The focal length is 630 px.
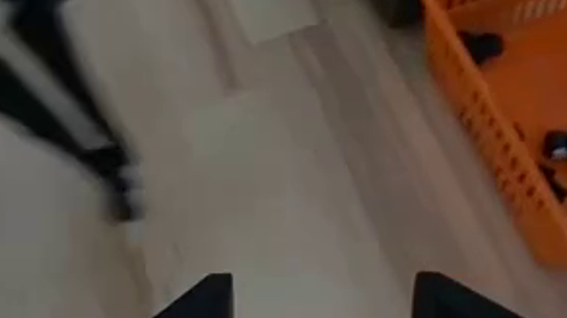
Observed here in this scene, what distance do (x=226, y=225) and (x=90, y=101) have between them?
10.1cm

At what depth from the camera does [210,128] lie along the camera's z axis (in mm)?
330

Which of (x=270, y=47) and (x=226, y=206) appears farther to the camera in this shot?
(x=270, y=47)

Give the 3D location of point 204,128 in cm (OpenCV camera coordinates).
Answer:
(-4.2, -1.5, 33.0)

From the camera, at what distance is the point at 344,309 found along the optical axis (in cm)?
28.5

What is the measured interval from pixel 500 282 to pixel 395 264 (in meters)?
0.048

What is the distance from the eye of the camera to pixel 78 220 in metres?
0.307

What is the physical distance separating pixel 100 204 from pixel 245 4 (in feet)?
0.468

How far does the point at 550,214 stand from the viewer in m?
0.244

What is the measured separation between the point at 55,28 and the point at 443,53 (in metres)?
0.174

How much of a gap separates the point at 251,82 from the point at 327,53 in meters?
0.045

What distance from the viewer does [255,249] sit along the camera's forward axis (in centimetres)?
29.8

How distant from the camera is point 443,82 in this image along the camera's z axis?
0.321m

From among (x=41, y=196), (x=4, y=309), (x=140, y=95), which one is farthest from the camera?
(x=140, y=95)

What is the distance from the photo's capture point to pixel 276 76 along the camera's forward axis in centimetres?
34.4

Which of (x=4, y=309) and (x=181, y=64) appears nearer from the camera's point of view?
(x=4, y=309)

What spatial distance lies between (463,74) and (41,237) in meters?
0.212

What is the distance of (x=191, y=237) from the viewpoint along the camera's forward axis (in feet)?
0.991

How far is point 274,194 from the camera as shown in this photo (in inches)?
12.28

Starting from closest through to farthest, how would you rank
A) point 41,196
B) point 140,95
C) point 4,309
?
point 4,309, point 41,196, point 140,95

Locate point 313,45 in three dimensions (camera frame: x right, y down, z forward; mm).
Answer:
(16, -62, 353)

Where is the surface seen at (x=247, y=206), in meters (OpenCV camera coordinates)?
(-0.018, 0.024, 0.309)
